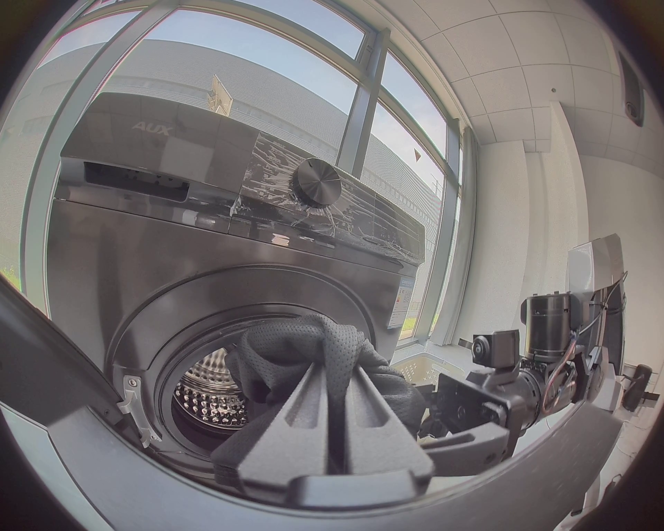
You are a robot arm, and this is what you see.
Which is at a greater distance from the camera, the spot at (450,255) or the spot at (387,213)? Answer in a sentence.
The spot at (450,255) is further away.

Give the 3D distance separating the spot at (237,396) and the spot at (388,103). Answer in a sentence.
I get 1.966 m.

is the spot at (343,132) closer than 2 m to the camera
yes

